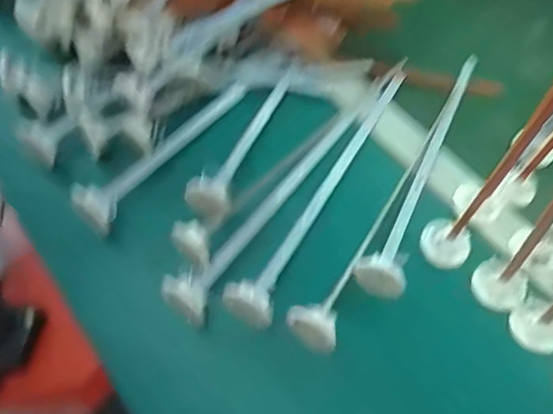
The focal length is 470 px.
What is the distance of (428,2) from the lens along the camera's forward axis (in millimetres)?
502

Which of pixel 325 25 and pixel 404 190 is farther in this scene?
pixel 325 25

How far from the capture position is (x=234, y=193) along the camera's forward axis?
389mm

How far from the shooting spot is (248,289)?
1.122 feet

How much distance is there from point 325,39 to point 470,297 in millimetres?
297

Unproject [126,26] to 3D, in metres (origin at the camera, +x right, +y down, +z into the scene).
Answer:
(-0.135, -0.163, 0.426)

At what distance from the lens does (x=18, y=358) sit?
610 millimetres

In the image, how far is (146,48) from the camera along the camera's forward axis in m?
0.424

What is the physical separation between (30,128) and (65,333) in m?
0.316

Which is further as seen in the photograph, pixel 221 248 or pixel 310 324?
pixel 221 248

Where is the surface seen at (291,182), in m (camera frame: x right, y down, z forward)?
(0.013, -0.022, 0.410)

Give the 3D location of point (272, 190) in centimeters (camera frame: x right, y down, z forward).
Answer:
(-0.3, -1.4, 40.1)

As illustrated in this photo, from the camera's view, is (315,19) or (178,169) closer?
(178,169)

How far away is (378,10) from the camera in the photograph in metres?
0.486

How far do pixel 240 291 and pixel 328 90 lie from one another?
0.226 meters

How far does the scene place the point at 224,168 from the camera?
403 mm

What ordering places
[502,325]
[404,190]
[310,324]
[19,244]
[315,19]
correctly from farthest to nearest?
[19,244], [315,19], [404,190], [502,325], [310,324]

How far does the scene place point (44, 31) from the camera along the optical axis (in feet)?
1.544

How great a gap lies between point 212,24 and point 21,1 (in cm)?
21.2

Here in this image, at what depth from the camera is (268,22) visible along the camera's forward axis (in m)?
0.470

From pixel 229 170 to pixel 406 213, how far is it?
0.154 metres

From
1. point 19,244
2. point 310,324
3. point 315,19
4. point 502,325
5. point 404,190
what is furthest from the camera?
point 19,244

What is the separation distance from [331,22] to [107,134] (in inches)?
9.83
